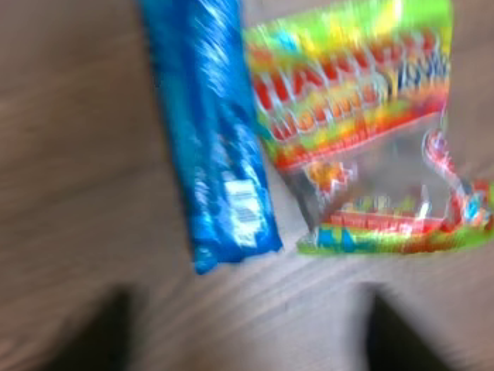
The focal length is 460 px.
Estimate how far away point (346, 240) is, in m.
0.263
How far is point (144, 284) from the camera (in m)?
0.327
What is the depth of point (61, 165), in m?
0.292
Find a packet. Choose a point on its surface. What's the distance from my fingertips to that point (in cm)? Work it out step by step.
Where the fingertips would meet: pixel (237, 308), depth ≈ 9.5 cm
Packet: pixel (347, 61), depth ≈ 25.8 cm
Forward = object depth − fingertip depth = 25.8 − 9.5 = 16.3 cm
Right of the fingertips ≈ 6.1 cm
Down from the fingertips ≈ -8.2 cm
Total distance = √(forward² + right² + down²) = √(16.3² + 6.1² + (-8.2)²) = 19.2 cm
